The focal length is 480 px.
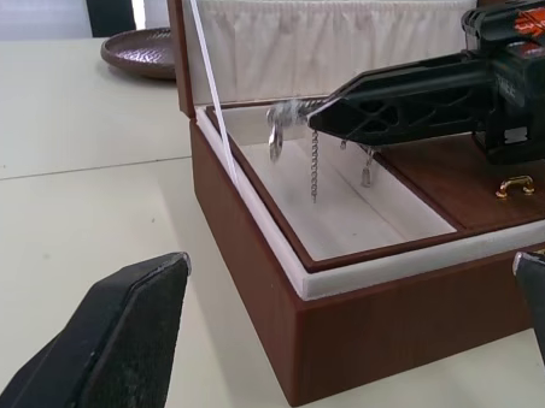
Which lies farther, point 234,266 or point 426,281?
point 234,266

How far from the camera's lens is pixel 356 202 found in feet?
0.878

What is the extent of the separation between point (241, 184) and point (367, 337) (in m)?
0.084

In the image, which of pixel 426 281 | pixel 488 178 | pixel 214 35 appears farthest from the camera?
pixel 214 35

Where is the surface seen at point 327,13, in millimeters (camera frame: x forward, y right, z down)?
(317, 37, -126)

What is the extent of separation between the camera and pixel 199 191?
295mm

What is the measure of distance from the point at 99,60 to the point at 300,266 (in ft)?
1.756

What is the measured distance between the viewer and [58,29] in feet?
2.449

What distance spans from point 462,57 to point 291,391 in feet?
0.478

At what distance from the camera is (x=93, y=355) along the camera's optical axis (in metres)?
0.062

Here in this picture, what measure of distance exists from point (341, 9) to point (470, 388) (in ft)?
0.818

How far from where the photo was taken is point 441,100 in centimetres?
18.3

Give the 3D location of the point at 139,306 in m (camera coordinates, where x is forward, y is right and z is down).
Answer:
(0.075, -0.021, 0.016)

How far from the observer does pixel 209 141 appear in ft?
0.840

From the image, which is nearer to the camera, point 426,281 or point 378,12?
point 426,281

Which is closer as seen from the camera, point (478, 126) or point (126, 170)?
point (478, 126)

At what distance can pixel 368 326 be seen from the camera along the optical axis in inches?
6.43

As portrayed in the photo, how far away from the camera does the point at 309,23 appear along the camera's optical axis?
314 millimetres

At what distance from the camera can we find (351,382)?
7.01 inches

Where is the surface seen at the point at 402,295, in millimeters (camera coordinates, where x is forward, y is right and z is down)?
(162, 45, 32)

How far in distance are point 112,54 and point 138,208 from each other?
0.912 ft

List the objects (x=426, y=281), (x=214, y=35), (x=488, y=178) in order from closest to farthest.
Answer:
1. (x=426, y=281)
2. (x=488, y=178)
3. (x=214, y=35)

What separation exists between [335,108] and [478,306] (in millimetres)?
99
